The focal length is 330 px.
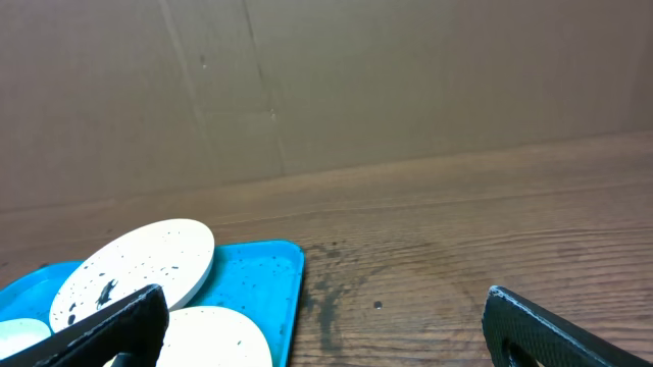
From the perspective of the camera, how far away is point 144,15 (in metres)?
0.555

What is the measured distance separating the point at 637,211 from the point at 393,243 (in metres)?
0.276

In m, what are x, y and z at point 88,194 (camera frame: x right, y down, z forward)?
(-0.520, 0.027, 0.725)

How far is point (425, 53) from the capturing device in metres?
0.534

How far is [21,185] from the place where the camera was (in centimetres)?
73.4

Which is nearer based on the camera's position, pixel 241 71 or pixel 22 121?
pixel 241 71

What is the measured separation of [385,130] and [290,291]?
1.150 feet

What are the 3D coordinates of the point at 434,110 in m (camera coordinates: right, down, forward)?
(0.191, -0.124, 0.572)

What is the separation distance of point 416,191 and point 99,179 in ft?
2.152

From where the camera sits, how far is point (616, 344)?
0.812 ft

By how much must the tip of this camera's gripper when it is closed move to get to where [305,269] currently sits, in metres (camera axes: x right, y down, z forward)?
(-0.021, 0.069, 0.296)

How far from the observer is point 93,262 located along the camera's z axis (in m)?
0.427

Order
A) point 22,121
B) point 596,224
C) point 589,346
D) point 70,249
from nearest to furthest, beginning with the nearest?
point 589,346
point 596,224
point 70,249
point 22,121

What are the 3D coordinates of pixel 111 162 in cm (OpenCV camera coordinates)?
(-44.1, -4.1, 68.4)

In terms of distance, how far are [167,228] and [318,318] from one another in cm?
27.2

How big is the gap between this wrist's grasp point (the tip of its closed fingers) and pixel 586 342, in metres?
0.060

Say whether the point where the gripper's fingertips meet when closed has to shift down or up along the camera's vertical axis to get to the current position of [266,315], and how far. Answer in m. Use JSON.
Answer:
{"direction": "down", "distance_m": 0.099}

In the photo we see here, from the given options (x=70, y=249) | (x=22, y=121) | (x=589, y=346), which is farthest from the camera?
(x=22, y=121)

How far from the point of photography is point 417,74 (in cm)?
55.0

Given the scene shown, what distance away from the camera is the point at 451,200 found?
465 millimetres

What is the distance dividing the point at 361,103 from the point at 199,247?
0.353m

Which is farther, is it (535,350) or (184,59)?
(184,59)

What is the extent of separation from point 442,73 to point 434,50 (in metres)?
0.040

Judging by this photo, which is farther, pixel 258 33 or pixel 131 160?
pixel 131 160

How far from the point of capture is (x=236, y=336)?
0.984 ft

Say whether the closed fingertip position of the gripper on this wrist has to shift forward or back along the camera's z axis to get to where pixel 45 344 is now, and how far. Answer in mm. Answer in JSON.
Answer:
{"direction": "back", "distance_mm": 34}

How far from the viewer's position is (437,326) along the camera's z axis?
28.9 cm
